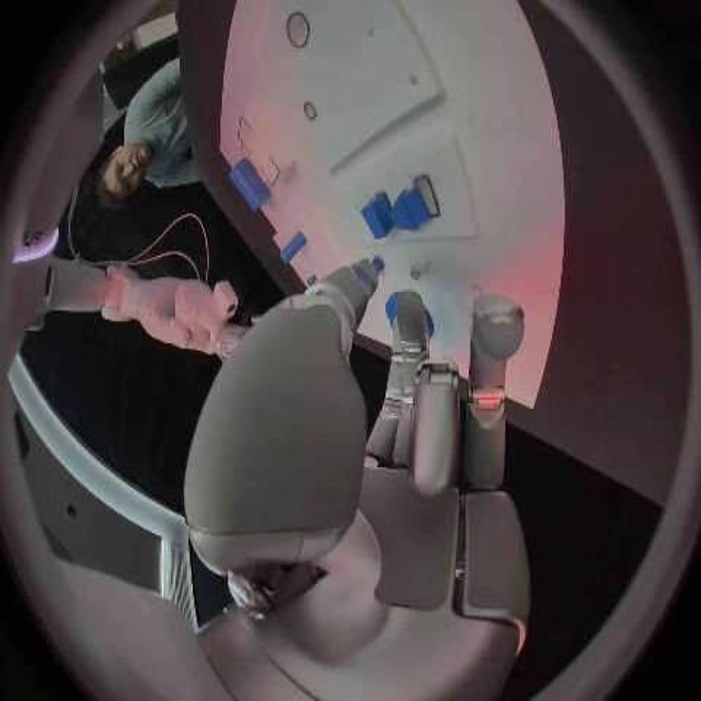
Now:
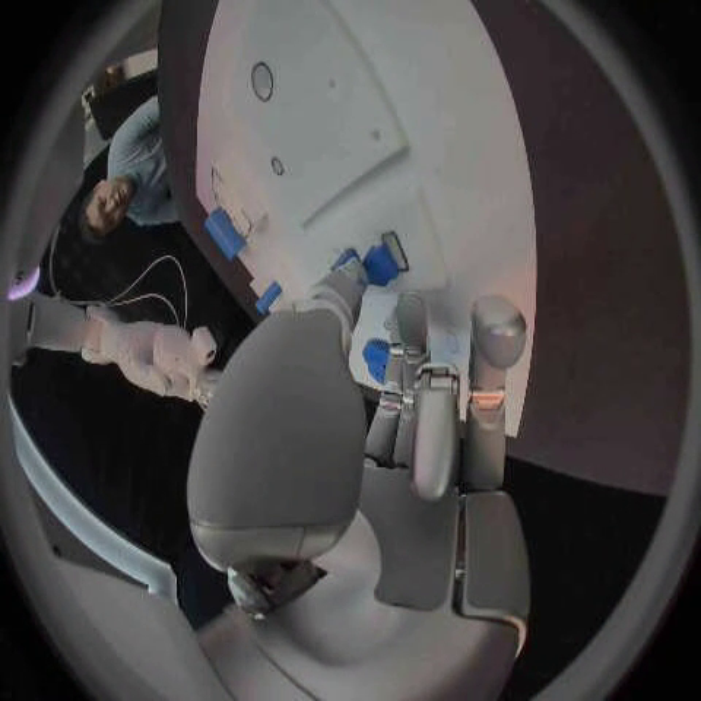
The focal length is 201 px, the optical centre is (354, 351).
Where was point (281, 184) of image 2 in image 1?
[312, 130]
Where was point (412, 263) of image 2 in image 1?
[443, 209]
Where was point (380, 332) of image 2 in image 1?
[406, 281]
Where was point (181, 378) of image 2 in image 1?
[202, 332]
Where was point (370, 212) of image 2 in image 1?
[403, 156]
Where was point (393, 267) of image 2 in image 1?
[424, 211]
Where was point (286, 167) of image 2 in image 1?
[320, 111]
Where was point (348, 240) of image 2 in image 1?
[379, 184]
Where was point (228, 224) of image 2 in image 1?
[253, 174]
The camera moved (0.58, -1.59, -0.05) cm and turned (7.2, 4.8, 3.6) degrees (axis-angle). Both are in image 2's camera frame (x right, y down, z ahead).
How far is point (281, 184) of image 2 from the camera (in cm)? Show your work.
Match in image 1: (312, 130)
Lens distortion: too large to triangulate
Depth by eye ≈ 13.0 cm
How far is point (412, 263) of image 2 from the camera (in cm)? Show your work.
Match in image 1: (443, 209)
Lens distortion: too large to triangulate
Depth by eye ≈ 11.8 cm
